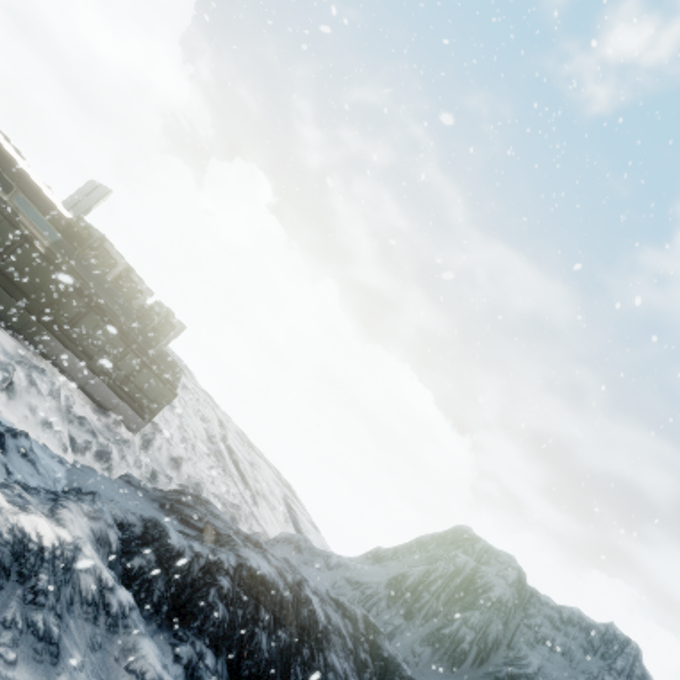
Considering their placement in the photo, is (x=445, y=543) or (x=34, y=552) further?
(x=445, y=543)

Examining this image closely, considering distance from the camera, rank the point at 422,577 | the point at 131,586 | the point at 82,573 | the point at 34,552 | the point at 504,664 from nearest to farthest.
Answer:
the point at 34,552
the point at 82,573
the point at 131,586
the point at 504,664
the point at 422,577

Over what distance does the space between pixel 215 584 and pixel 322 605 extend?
8782 mm

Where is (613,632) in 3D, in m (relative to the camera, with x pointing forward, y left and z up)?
(33.50, -14.42, -15.65)

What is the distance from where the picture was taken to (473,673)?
29.5 m

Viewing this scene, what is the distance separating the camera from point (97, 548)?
10.6m

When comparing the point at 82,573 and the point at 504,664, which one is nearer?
the point at 82,573

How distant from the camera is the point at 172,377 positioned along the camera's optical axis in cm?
2549

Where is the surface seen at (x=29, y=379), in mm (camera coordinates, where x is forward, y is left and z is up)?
(17099, 9807, -1218)

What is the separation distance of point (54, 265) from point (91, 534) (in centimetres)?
1267

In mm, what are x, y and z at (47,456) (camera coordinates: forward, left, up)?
(16230, 8685, -3396)

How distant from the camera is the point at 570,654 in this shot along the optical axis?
3203 centimetres

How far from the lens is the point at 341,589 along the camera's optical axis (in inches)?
1280

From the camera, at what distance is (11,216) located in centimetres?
1866

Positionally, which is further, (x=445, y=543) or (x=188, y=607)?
(x=445, y=543)

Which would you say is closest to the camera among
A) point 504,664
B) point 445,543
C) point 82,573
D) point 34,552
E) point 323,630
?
point 34,552

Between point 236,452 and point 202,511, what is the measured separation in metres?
29.9

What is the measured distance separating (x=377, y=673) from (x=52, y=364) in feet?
54.8

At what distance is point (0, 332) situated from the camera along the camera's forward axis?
62.3 ft

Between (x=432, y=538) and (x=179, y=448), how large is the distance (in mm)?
17759

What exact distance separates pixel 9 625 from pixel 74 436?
13.4 m

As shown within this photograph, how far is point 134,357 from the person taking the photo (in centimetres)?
2332

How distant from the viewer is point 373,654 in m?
22.6
